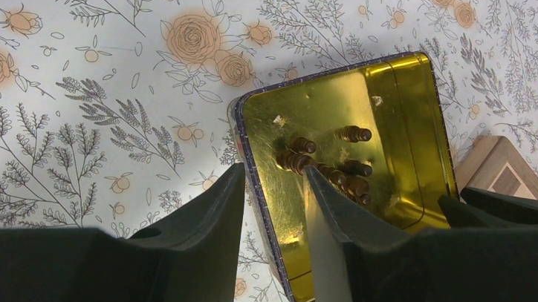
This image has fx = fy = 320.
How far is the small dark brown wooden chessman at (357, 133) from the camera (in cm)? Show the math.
True span ≈ 2.9 cm
Opposite edges: (339, 133), (371, 133)
Span in the image = 371 − 339 = 32 px
Depth = focal length × true span ÷ span in the image = 320 × 2.9 ÷ 32 = 29.0 cm
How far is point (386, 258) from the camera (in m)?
0.04
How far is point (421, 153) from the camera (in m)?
0.29
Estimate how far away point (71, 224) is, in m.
0.23
